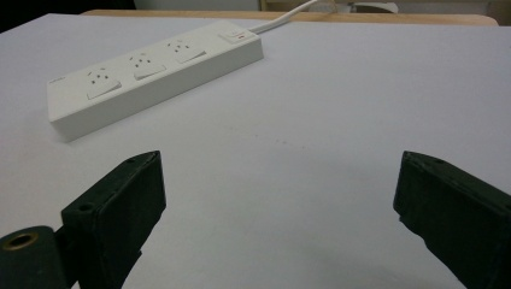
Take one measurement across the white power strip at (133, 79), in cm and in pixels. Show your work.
Physical span ≈ 20.5 cm
Opposite edges: (49, 116), (247, 30)
Span in pixels = √((247 − 49)² + (116 − 30)²) = 216 px
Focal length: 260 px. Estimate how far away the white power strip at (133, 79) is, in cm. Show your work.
Distance from the camera = focal length × physical span / span in pixels = 260 × 20.5 / 216 = 24.7 cm
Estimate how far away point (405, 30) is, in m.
0.301
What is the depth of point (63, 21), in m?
0.518
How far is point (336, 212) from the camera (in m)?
0.147
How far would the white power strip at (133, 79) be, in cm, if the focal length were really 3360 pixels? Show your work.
Distance from the camera = focal length × physical span / span in pixels = 3360 × 20.5 / 216 = 318.9 cm
